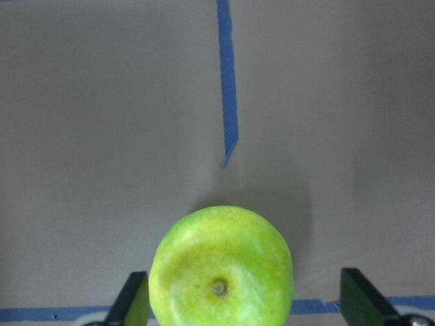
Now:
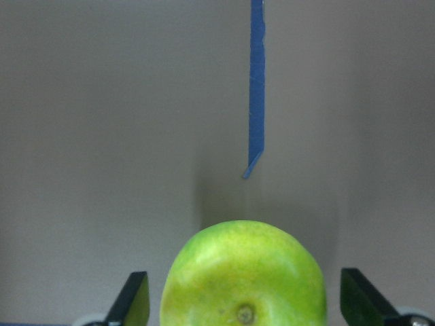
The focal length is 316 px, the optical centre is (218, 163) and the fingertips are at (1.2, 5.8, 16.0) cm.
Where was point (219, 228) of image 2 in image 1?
[196, 215]
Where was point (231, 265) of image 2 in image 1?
[202, 246]
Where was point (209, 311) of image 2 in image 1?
[186, 286]
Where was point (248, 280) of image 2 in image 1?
[218, 258]
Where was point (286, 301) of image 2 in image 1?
[251, 273]
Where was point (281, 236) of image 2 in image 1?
[247, 218]
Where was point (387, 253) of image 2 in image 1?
[358, 227]
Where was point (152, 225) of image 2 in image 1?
[144, 215]
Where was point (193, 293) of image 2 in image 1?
[172, 272]
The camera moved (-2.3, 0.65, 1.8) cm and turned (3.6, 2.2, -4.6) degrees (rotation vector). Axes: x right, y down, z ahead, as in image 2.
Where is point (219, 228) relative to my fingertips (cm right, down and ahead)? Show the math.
Match in image 1: (196, 215)
Lens distortion: small
Corrected for the turn = (196, 215) rotated by (-3.6, -2.2, 4.6) degrees = (178, 233)
Disparity in x = 178 - 219 = -41 px
Pixels from centre = 178 - 218 = -40 px
Depth = (focal length * move right - pixels from centre * move ahead) / disparity = (316 * (-2.3) - (-40) * 1.8) / (-41) = (-726.8 - (-72)) / (-41) = -654.8 / (-41) = 16.0 cm
Right of the camera = (x - centre x) * depth / focal length = (219 - 218) * 16.0 / 316 = 0.1 cm
Down from the camera = (y - centre y) * depth / focal length = (228 - 163) * 16.0 / 316 = 3.3 cm
From the fingertips = (right, down, depth) - fingertips = (0.1, 3.3, 16.0) - (1.2, 5.8, 16.0) = (-1.1, -2.5, 0.0) cm
Between the fingers? no
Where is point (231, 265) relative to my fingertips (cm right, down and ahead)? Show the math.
Match in image 1: (202, 246)
Lens distortion: small
Corrected for the turn = (202, 246) rotated by (-3.6, -2.2, 4.6) degrees = (182, 266)
Disparity in x = 182 - 231 = -49 px
Pixels from centre = 182 - 218 = -36 px
Depth = (focal length * move right - pixels from centre * move ahead) / disparity = (316 * (-2.3) - (-36) * 1.8) / (-49) = (-726.8 - (-64.8)) / (-49) = -662 / (-49) = 13.5 cm
Right of the camera = (x - centre x) * depth / focal length = (231 - 218) * 13.5 / 316 = 0.6 cm
Down from the camera = (y - centre y) * depth / focal length = (265 - 163) * 13.5 / 316 = 4.4 cm
From the fingertips = (right, down, depth) - fingertips = (0.6, 4.4, 13.5) - (1.2, 5.8, 16.0) = (-0.6, -1.4, -2.5) cm
Between the fingers? maybe
